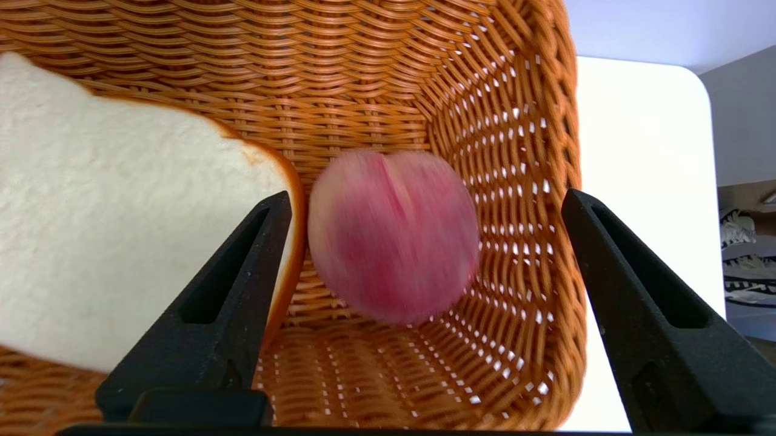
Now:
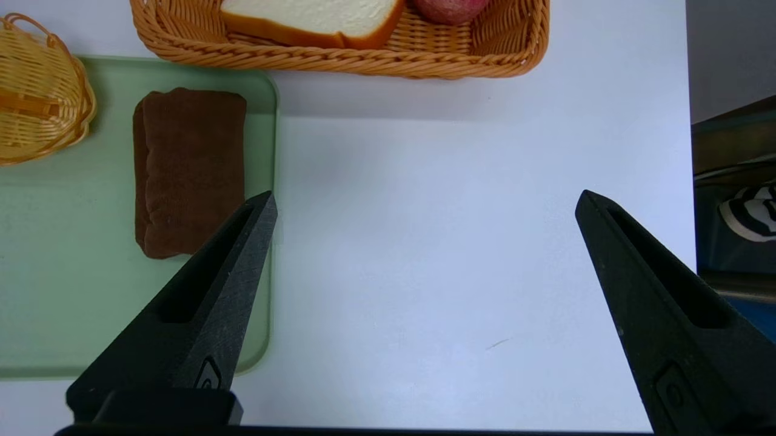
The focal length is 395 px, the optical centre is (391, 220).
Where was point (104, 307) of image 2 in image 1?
out of view
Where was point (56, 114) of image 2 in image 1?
out of view
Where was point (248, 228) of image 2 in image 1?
on the gripper
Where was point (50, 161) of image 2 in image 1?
out of view
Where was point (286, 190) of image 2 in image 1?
out of view
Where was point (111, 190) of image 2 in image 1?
out of view
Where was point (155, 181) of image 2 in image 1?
out of view
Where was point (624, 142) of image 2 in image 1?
hidden
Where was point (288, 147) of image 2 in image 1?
out of view
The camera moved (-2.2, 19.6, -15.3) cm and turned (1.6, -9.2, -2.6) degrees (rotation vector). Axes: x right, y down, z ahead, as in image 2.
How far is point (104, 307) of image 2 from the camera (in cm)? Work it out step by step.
Match in image 1: out of view, so can't triangulate
Depth ≈ 32.7 cm
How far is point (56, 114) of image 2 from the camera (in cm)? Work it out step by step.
Match in image 1: out of view, so can't triangulate
Depth ≈ 31.9 cm
